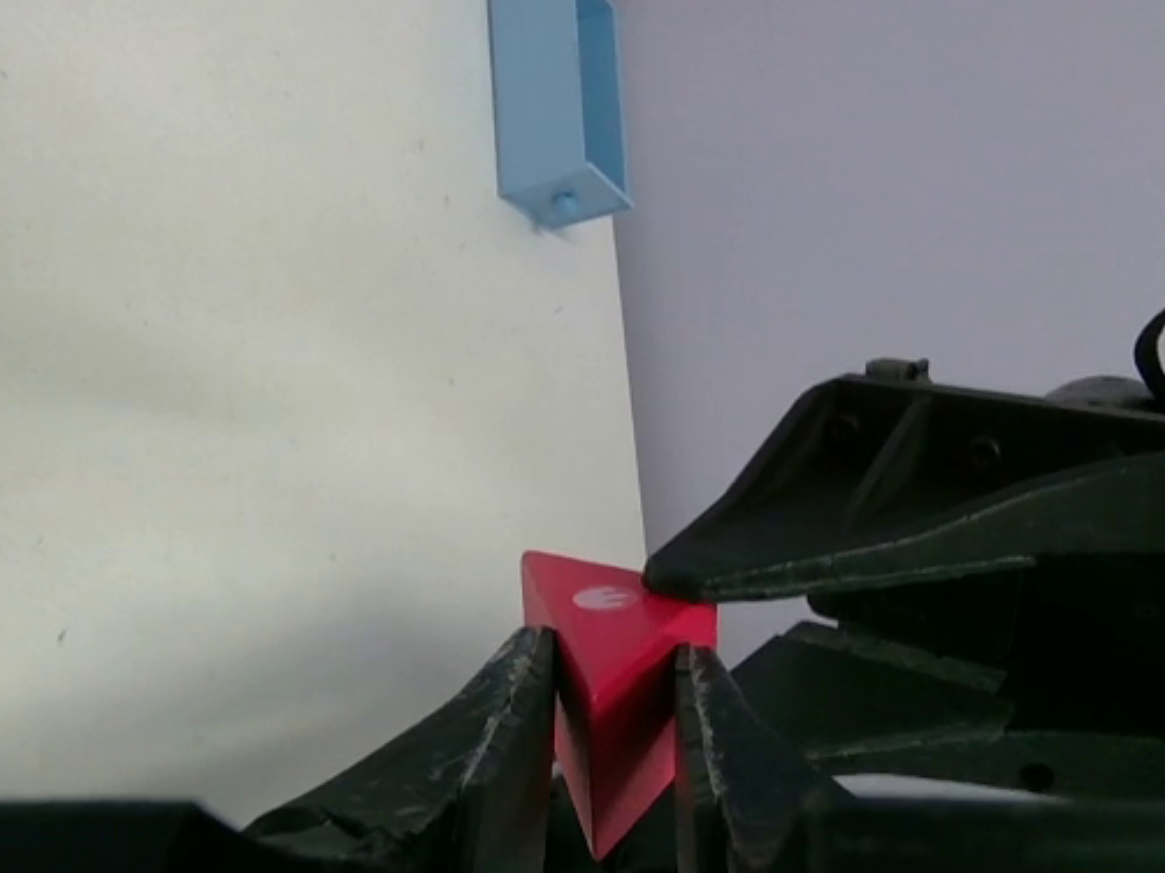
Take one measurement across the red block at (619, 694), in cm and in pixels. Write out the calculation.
True size ~ 4.5 cm
Endpoints: (619, 570), (619, 839)
Size in pixels = 839 - 570 = 269 px
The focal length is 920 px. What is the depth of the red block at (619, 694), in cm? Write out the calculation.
Depth = focal length * true size / size in pixels = 920 * 4.5 / 269 = 15.4 cm
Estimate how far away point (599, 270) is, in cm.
80.6
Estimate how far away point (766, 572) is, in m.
0.150
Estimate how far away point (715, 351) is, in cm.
84.8
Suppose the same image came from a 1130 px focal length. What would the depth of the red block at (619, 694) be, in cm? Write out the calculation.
Depth = focal length * true size / size in pixels = 1130 * 4.5 / 269 = 18.9 cm
